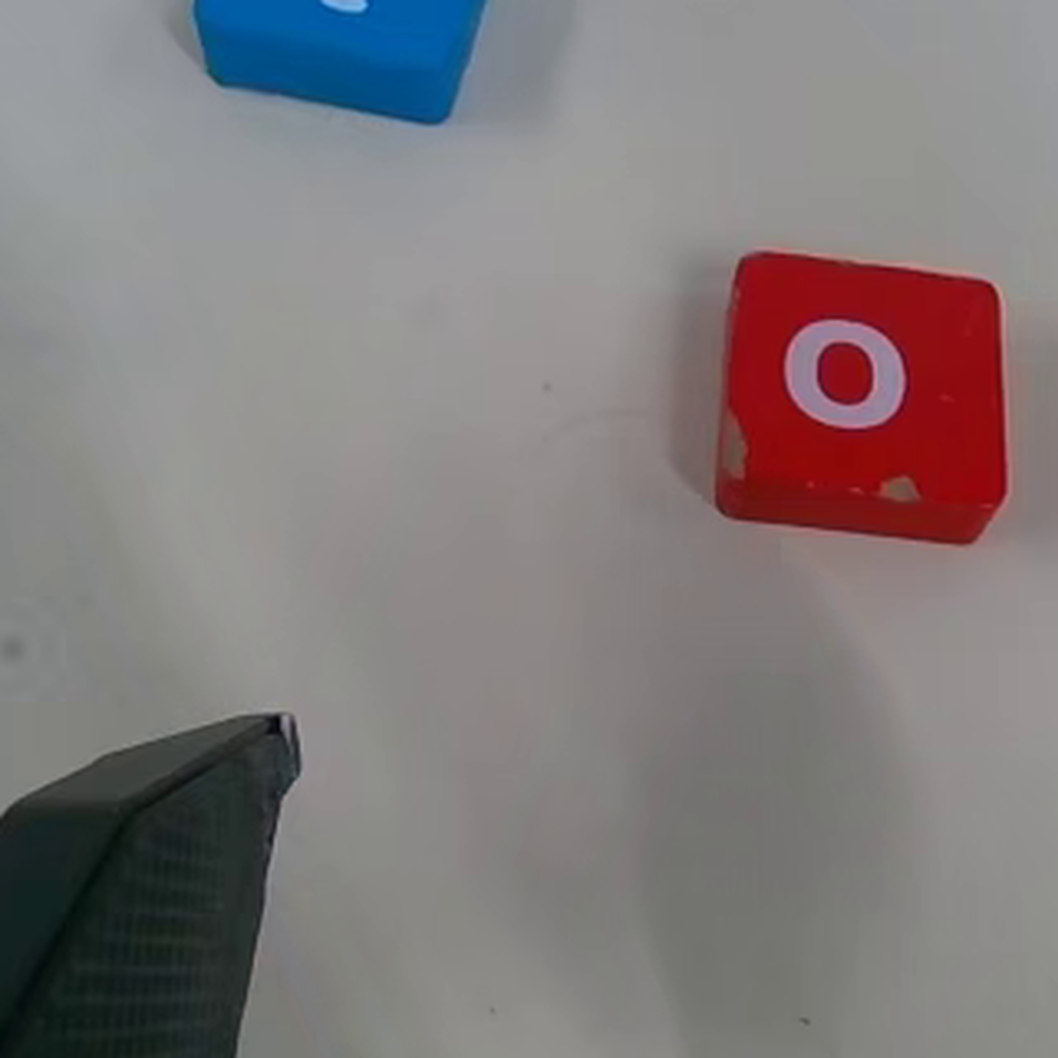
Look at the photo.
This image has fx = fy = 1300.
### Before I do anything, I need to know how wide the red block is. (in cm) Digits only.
3.2

